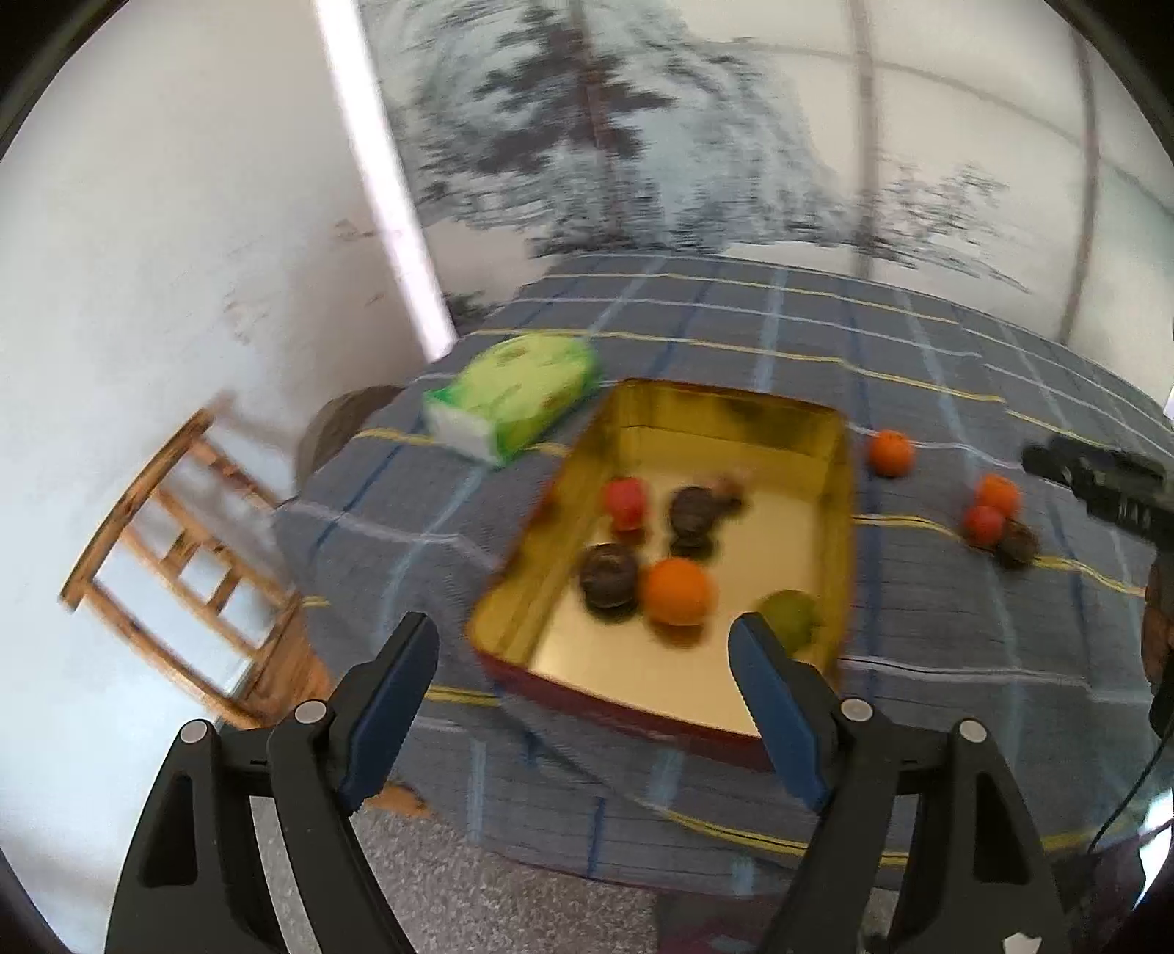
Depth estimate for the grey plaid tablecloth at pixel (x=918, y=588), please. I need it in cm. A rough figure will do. Around 23 cm.
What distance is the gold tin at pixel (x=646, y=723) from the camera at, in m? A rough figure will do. Roughly 0.18 m.
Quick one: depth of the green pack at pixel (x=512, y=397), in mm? Approximately 347 mm.
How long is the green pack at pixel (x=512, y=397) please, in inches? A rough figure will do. I'd guess 6 in.
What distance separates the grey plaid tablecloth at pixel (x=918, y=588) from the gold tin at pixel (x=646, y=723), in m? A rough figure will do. Roughly 0.20 m in a straight line.
